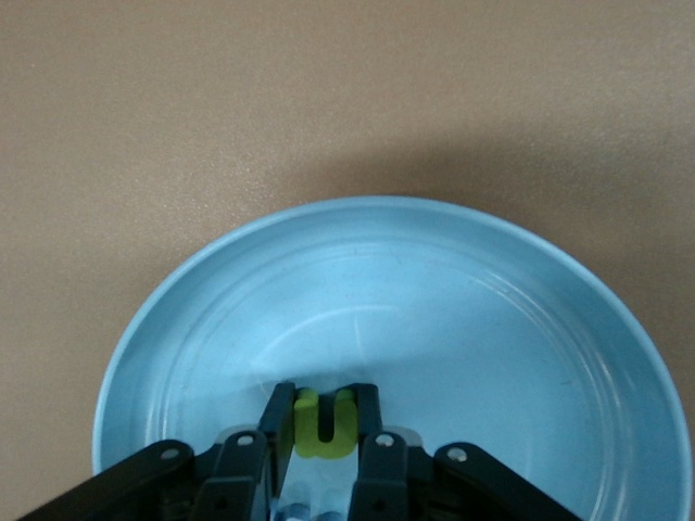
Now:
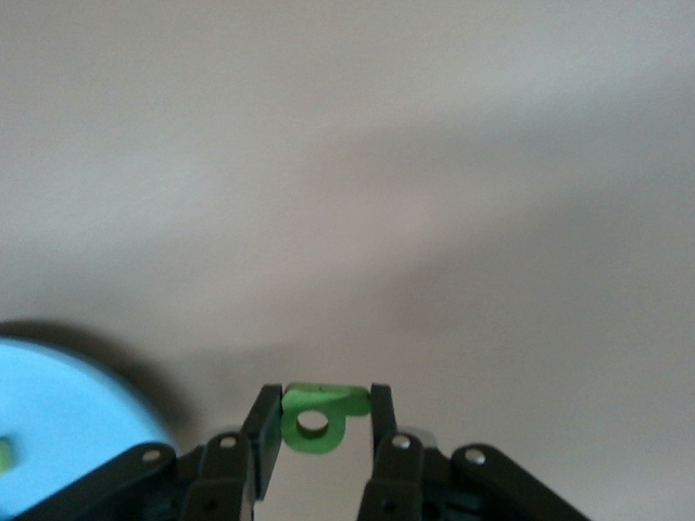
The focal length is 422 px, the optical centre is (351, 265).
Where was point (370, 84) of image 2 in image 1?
out of view
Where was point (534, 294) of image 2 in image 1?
out of view
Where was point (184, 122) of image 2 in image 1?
out of view
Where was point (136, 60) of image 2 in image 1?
out of view
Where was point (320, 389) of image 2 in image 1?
moved
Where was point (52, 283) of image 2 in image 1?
[455, 138]
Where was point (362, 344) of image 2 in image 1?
out of view
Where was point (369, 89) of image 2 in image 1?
out of view
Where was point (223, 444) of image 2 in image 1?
on the gripper
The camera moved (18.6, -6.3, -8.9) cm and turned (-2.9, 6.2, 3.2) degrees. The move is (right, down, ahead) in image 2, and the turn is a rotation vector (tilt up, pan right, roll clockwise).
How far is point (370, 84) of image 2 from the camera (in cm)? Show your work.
Match in image 1: out of view, so can't triangulate
Estimated depth ≈ 21.9 cm
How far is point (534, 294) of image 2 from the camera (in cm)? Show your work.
Match in image 1: out of view, so can't triangulate
Estimated depth ≈ 24.8 cm
